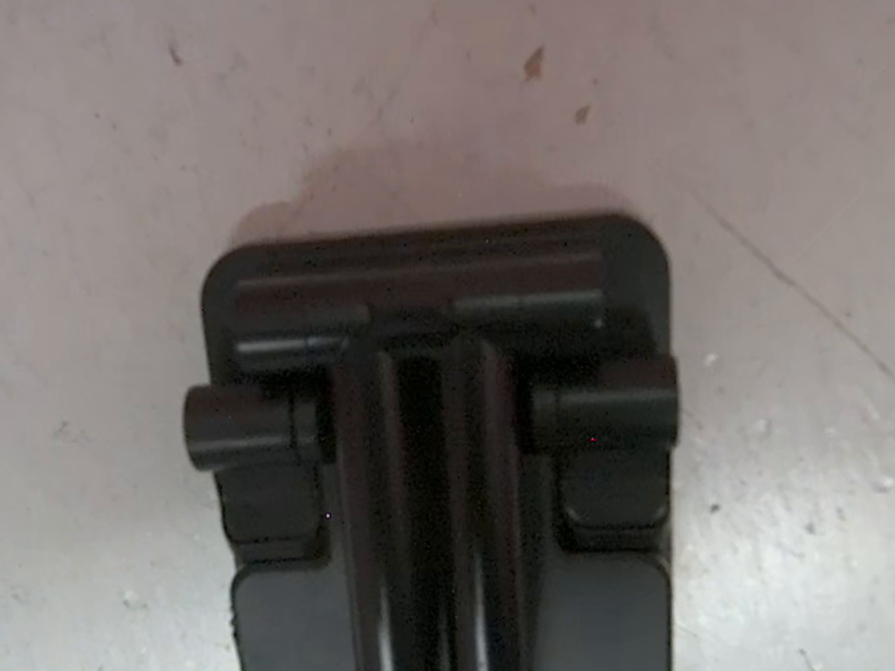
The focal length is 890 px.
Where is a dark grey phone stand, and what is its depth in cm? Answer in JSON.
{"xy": [430, 421], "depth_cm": 12.3}
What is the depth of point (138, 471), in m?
0.157
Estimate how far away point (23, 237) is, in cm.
14.9
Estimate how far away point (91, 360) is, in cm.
15.3
